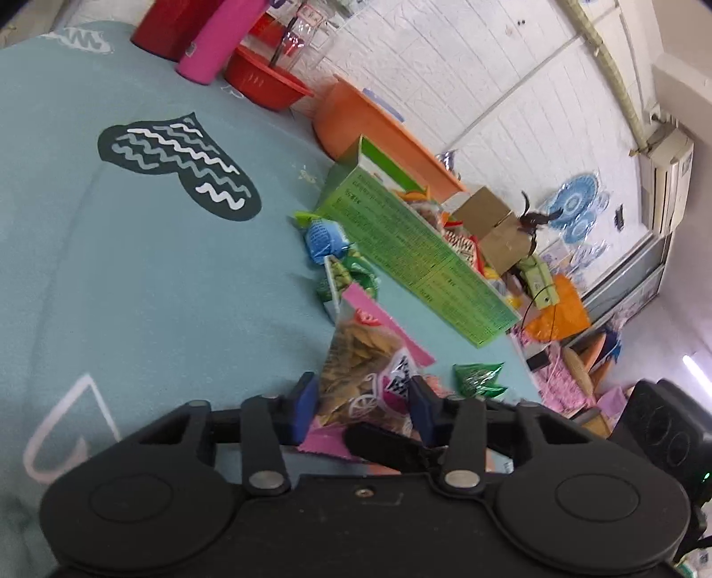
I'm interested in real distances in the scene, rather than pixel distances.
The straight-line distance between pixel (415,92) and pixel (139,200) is 68.9 centimeters.
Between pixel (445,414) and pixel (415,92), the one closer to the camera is pixel (445,414).
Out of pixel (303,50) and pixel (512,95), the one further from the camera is pixel (512,95).
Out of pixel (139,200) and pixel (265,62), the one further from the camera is pixel (265,62).
